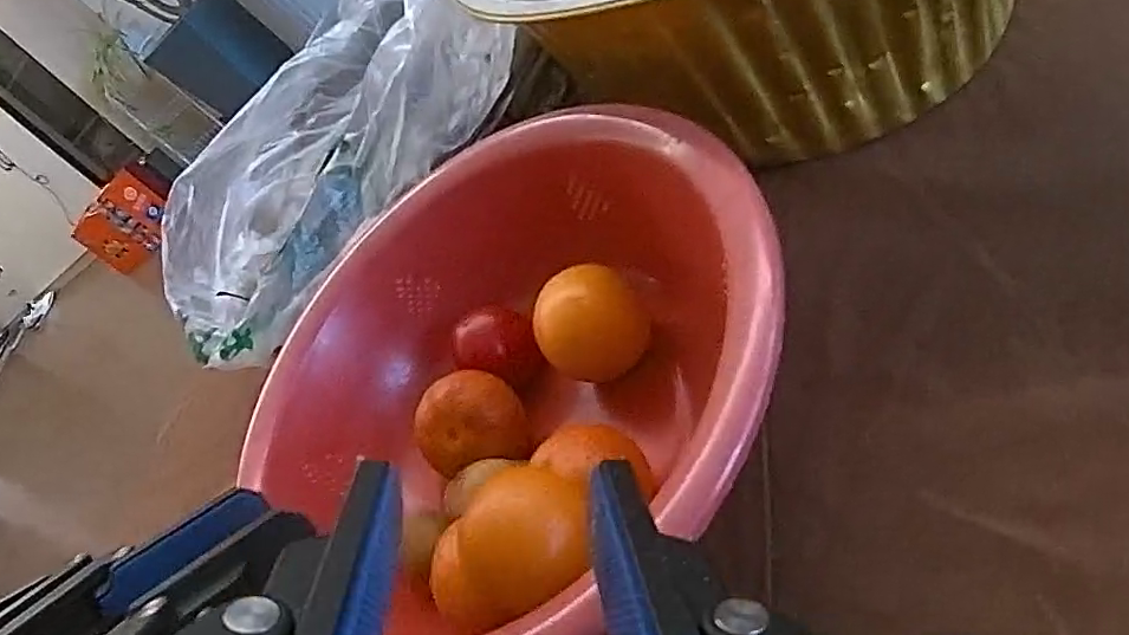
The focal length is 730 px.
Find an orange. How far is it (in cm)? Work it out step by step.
Location: (588, 316)
Edges: (559, 273), (620, 375)
Size in pixels = √((620 − 559)² + (375 − 273)²) = 119 px
Physical size ≈ 3.7 cm
Depth = focal length × physical size ÷ size in pixels = 730 × 3.7 ÷ 119 = 22.7 cm
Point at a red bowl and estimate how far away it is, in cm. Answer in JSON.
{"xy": [634, 188], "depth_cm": 22.3}
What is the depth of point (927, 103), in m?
0.21
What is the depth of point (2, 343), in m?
4.37
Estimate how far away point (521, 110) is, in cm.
30.5
